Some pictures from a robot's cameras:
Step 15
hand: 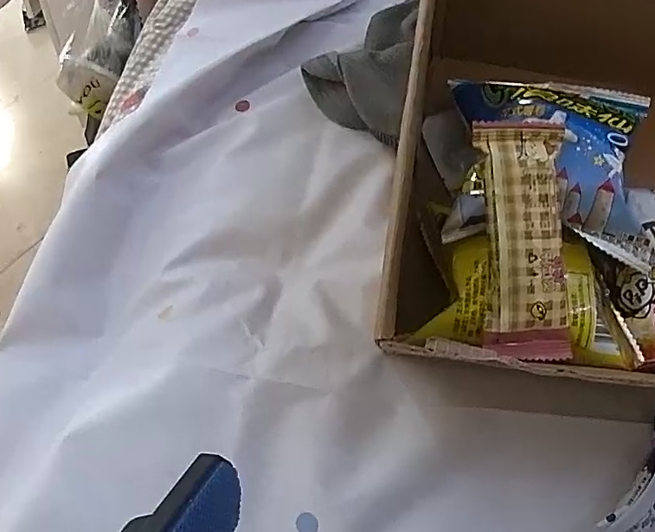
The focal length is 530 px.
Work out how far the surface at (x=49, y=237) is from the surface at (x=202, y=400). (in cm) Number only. 14.2
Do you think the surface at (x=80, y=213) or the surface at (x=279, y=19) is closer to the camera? surface at (x=80, y=213)
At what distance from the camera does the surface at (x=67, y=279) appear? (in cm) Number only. 28.2
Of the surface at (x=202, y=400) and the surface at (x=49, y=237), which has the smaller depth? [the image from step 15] surface at (x=202, y=400)
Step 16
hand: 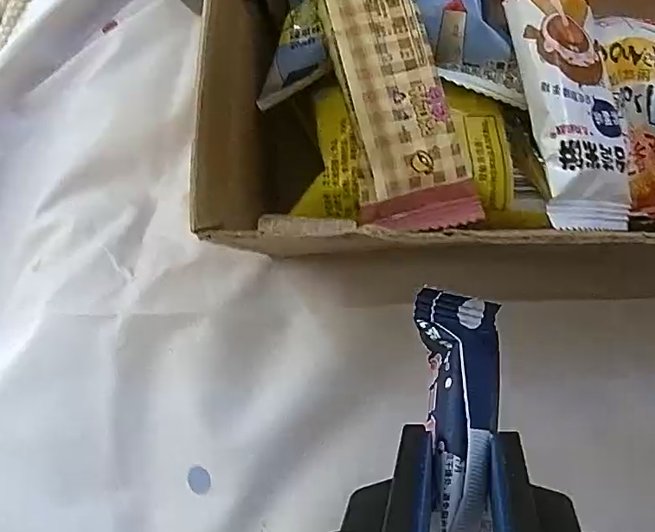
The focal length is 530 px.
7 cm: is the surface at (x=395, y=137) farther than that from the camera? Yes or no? yes
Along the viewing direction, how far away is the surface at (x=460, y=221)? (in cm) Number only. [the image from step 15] 21.2
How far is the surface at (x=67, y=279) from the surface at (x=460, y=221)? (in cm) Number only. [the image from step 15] 21.8
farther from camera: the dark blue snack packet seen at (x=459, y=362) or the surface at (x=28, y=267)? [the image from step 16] surface at (x=28, y=267)
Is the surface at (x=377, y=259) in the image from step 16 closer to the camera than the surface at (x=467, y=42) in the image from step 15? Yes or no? yes
